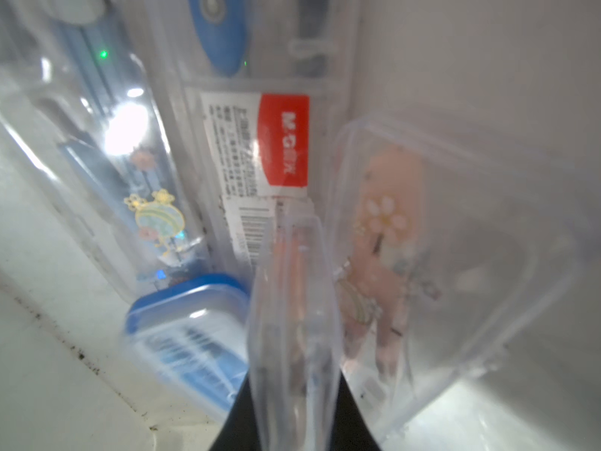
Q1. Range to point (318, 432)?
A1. around 7.5 cm

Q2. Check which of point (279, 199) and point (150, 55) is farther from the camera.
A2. point (279, 199)

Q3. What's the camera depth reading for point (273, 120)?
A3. around 6.7 cm

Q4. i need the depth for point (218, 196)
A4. around 8.5 cm

